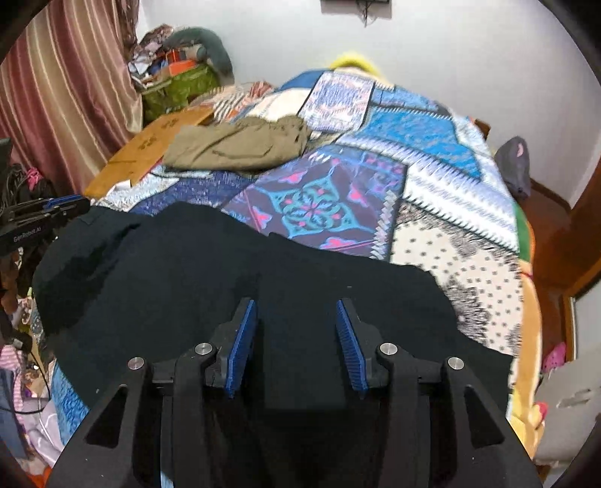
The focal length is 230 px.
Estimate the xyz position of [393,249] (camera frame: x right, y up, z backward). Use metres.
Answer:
(0.114, 0.000, -0.249)

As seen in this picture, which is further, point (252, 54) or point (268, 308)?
point (252, 54)

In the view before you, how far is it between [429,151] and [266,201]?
29.4cm

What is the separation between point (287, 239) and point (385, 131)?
13.71 inches

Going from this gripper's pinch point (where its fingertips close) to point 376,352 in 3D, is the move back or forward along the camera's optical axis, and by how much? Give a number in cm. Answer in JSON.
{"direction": "back", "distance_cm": 5.6}

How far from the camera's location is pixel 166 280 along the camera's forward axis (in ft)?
0.581

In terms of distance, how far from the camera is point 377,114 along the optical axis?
1.584ft

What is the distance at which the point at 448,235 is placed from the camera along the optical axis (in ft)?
0.874

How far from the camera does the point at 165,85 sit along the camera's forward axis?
1.086 meters

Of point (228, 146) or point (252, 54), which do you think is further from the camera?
point (252, 54)

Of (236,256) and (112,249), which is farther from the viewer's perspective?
(112,249)

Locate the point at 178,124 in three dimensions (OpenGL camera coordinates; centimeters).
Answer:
(-43.0, 46.5, -69.9)

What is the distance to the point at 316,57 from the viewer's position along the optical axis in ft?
3.637

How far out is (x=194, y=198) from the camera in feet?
1.159

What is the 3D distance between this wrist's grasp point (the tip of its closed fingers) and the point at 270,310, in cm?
3.0

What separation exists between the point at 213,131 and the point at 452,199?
1.625ft

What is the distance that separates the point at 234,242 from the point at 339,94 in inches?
22.02

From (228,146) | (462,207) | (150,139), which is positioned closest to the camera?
(462,207)

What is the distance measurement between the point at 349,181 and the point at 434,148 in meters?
0.199

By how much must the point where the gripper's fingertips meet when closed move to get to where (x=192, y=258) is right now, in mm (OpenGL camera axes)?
(-91, 29, -63)

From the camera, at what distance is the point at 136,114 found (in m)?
1.198

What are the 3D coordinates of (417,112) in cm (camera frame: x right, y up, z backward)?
(31.3, 34.6, -45.2)

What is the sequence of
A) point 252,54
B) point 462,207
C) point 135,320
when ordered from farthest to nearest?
point 252,54 → point 462,207 → point 135,320

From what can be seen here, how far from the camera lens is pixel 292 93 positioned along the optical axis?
22.55 inches

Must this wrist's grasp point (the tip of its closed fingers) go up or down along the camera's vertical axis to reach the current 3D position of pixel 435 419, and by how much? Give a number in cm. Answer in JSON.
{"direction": "down", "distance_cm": 1.9}

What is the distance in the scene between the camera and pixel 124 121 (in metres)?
1.160

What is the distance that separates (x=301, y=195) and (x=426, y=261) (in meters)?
0.177
